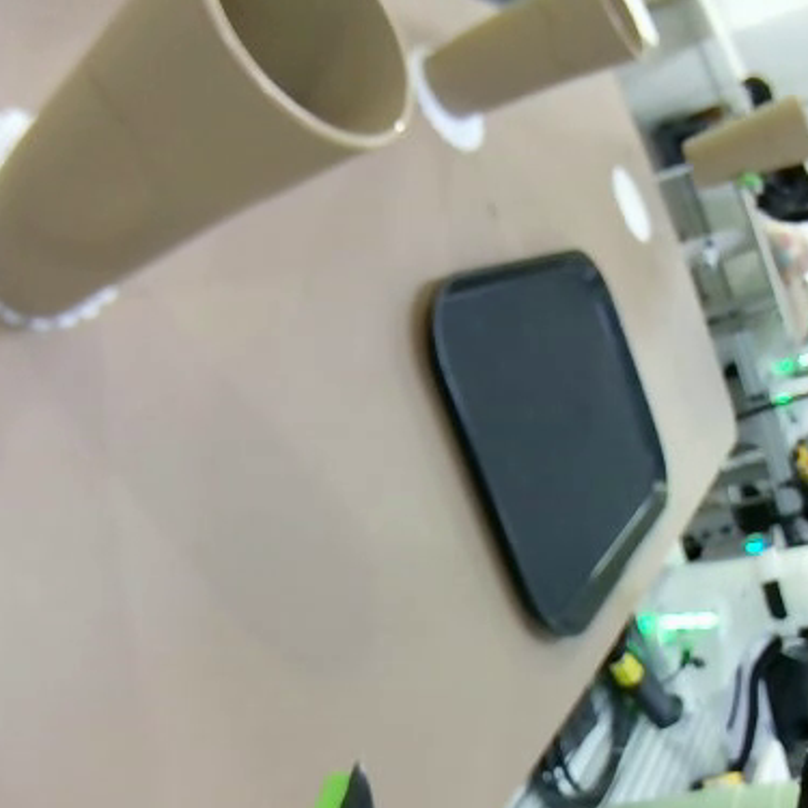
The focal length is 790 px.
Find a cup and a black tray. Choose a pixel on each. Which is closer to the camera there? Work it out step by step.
Cup: at (212, 100), depth ≈ 16.3 cm
Black tray: at (537, 378), depth ≈ 60.3 cm
Compare the depths: 16.3 < 60.3
Closer to the camera: cup
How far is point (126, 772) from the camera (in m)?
0.256
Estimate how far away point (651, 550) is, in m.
0.747
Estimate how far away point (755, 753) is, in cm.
128.0
